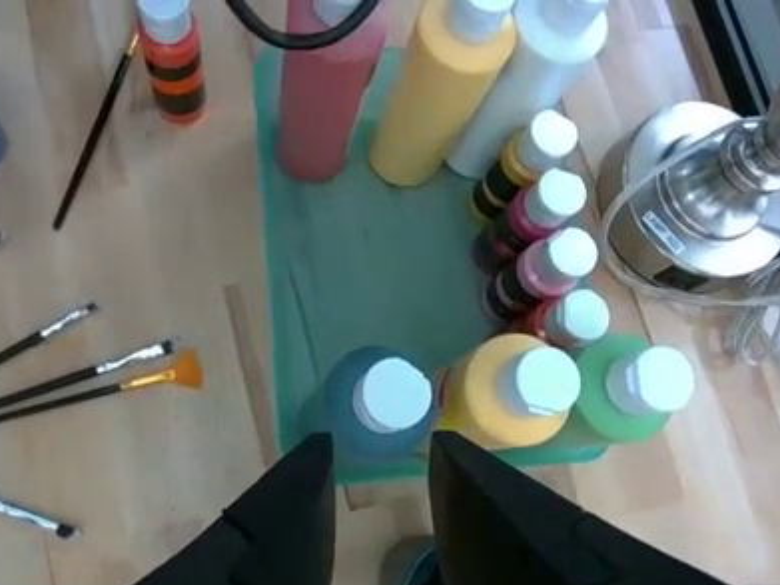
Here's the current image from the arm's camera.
in the photo, which way should the gripper shift sideways to get out of the way of the teal tray at pixel <296, 260>?
right
Would going 500 millimetres forward leave the gripper's fingertips short of the teal tray at pixel <296, 260>? (Y/N)
N
